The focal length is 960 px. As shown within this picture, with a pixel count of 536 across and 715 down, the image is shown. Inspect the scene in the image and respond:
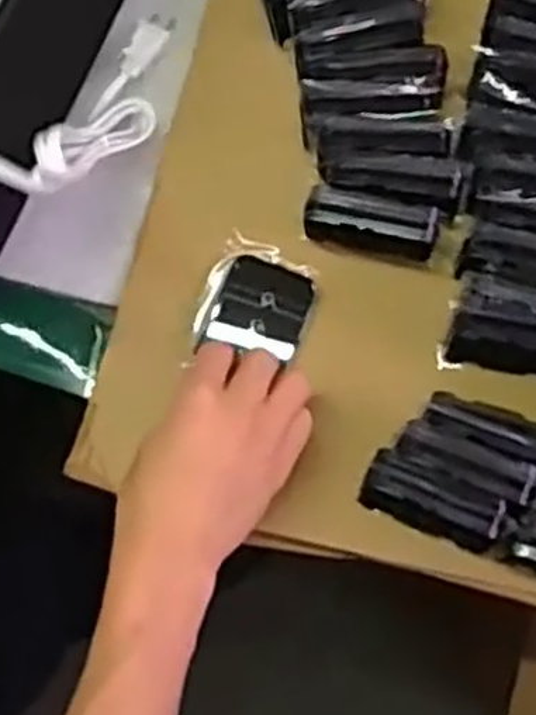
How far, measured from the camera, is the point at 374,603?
1624 millimetres

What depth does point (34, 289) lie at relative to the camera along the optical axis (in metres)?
0.661

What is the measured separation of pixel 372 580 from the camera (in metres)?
1.645

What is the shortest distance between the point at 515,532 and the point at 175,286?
0.902 feet

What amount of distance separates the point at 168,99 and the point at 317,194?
14.1 centimetres

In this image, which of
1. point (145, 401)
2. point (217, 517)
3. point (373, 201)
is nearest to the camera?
point (217, 517)

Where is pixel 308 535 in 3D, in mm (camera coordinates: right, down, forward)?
(26, 104, 598)

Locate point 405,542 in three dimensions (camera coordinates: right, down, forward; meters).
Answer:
(0.084, 0.110, 0.596)

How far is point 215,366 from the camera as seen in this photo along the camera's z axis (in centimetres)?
56.2

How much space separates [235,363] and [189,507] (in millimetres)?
89

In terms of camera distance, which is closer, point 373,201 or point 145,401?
point 373,201

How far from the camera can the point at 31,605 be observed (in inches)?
26.38

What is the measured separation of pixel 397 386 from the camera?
24.07 inches

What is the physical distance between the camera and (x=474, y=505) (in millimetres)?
543

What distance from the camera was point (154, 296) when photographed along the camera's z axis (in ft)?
2.164

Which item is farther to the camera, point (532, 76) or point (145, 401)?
point (145, 401)

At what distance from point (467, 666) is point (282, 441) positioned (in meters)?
1.063

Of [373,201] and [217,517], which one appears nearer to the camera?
[217,517]

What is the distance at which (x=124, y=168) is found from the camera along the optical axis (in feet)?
2.110

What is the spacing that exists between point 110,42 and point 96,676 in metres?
0.399

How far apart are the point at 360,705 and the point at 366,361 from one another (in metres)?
1.067

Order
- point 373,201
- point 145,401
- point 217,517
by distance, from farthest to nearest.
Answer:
point 145,401, point 373,201, point 217,517

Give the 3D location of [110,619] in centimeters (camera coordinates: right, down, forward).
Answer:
(-7.3, 12.2, 49.3)
